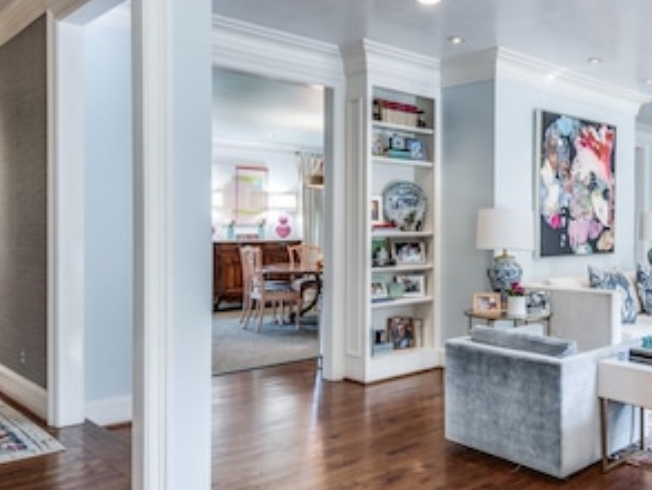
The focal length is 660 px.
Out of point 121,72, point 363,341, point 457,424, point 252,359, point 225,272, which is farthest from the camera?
point 225,272

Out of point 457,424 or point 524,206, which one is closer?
point 457,424

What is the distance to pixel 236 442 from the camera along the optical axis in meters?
4.12

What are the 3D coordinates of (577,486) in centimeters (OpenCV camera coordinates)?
(125, 121, 309)

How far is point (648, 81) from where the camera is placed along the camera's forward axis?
5791mm

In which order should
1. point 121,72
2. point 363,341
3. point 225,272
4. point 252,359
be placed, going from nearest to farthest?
point 121,72 → point 363,341 → point 252,359 → point 225,272

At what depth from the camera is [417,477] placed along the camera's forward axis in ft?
11.1

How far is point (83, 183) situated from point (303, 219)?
283 inches

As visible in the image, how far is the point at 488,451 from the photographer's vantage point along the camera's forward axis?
3.49 metres

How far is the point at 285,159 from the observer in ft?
38.2

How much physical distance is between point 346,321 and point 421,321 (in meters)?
0.78

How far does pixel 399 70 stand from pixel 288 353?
3022 mm

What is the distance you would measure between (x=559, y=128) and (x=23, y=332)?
4450 mm

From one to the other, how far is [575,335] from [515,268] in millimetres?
718

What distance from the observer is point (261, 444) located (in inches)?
160

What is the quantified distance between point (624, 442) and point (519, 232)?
1.86 metres

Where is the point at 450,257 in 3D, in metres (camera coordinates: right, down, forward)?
(1.11, 0.11, 5.71)

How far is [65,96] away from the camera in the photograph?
4177mm

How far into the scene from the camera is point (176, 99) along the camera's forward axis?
2825 millimetres

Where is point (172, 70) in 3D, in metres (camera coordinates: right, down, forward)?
(-0.58, -0.70, 2.81)

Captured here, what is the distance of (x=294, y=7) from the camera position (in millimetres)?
4415

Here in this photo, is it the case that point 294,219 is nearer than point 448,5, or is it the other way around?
point 448,5

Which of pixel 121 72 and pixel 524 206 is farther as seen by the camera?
pixel 524 206
